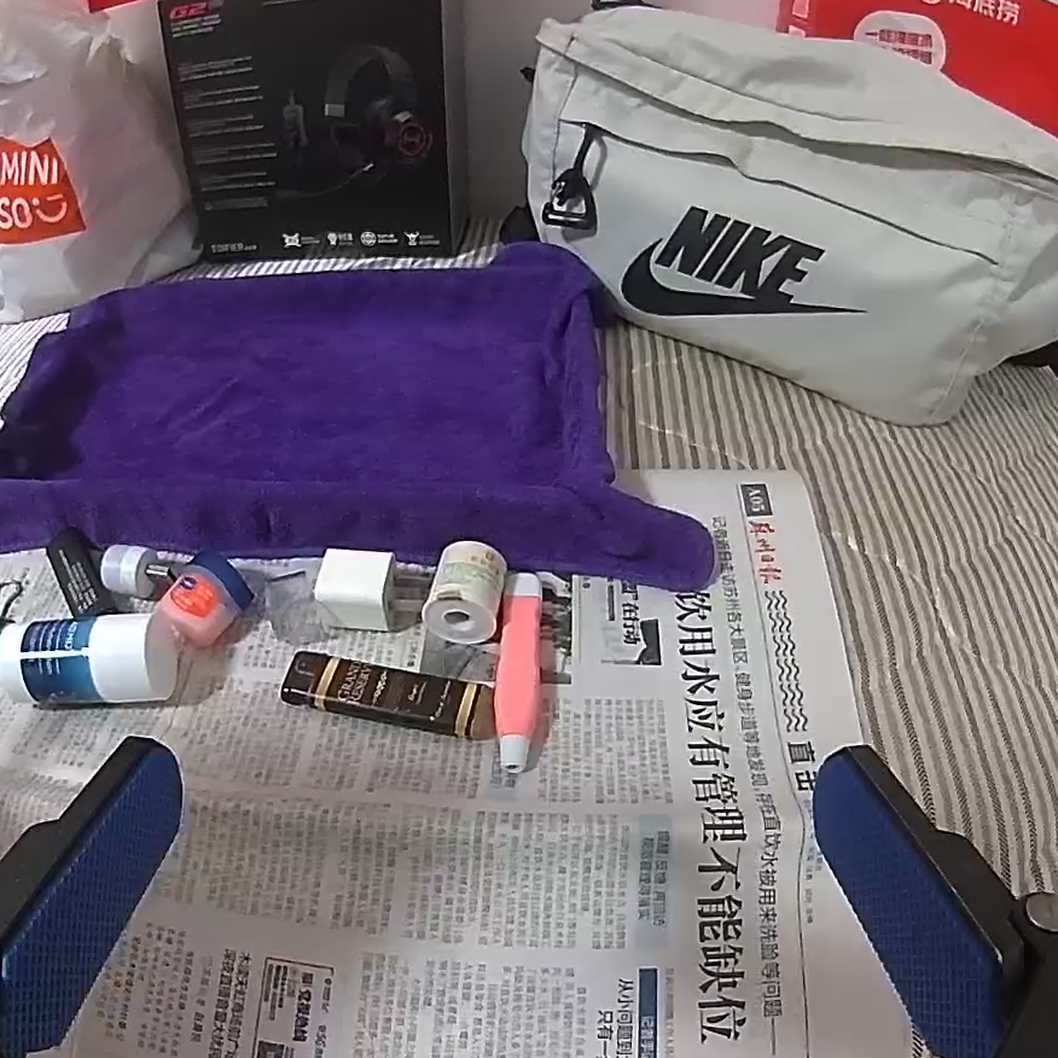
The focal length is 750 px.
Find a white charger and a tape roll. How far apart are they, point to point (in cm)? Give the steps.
White charger: pixel (353, 580), depth: about 29.5 cm
Tape roll: pixel (468, 591), depth: about 28.6 cm
Offset in the image plane: about 4.7 cm
Depth offset = 29.5 - 28.6 = 0.9 cm
Distance = sqrt(offset in the image plane^2 + depth offset^2) = sqrt(4.7^2 + 0.9^2) = 4.8 cm
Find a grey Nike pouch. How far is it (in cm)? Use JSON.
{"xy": [817, 210], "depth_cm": 35.4}
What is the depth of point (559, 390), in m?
0.41
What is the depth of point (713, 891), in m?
0.22
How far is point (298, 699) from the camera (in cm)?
27.8
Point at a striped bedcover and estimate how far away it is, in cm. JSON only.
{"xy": [1038, 684], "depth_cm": 27.3}
